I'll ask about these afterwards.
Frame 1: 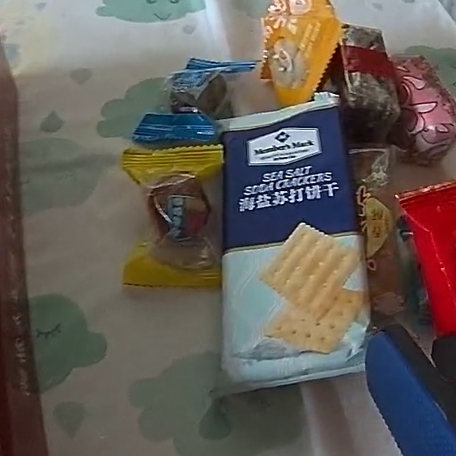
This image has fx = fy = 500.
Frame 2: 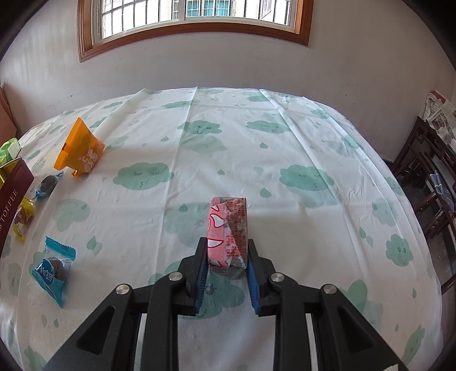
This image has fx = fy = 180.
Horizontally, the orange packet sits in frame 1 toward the right.
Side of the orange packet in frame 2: left.
